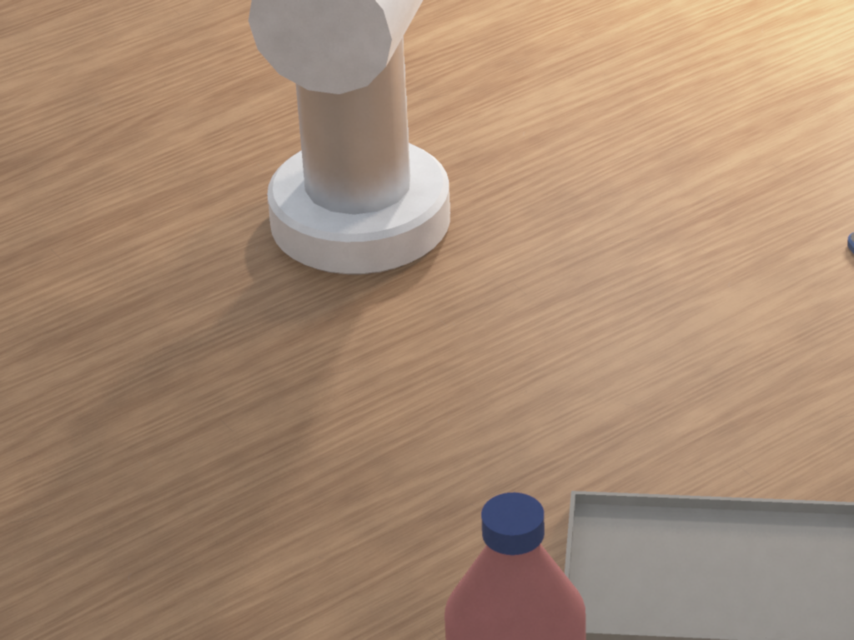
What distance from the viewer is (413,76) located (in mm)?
1859

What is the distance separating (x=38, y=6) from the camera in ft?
6.444

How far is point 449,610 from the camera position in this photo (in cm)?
118.1

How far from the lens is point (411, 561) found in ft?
4.716

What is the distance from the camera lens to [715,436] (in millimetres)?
1515

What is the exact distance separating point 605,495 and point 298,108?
364mm

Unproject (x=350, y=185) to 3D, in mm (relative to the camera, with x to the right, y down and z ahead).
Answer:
(-52, -92, 1643)

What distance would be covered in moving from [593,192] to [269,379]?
0.299m

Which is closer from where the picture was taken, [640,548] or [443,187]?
[640,548]

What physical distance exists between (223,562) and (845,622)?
36.8cm

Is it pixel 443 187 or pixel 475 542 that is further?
pixel 443 187

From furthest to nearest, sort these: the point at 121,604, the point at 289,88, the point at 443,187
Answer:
the point at 289,88
the point at 443,187
the point at 121,604

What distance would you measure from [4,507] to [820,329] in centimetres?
54.4

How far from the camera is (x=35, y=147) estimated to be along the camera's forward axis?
5.910 feet

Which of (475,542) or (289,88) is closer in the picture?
(475,542)

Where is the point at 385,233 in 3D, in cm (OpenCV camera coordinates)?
(-2.8, -5.9, 164.3)

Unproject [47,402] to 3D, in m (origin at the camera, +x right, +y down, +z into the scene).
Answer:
(-0.247, 0.054, 1.567)

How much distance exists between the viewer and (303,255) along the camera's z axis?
1662 mm

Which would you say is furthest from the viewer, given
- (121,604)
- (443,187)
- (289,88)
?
(289,88)

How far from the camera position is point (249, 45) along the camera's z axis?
6.246 ft

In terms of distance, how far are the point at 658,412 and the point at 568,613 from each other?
15.18 inches

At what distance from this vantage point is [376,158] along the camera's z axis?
1.634 m

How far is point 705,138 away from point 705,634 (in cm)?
51.0
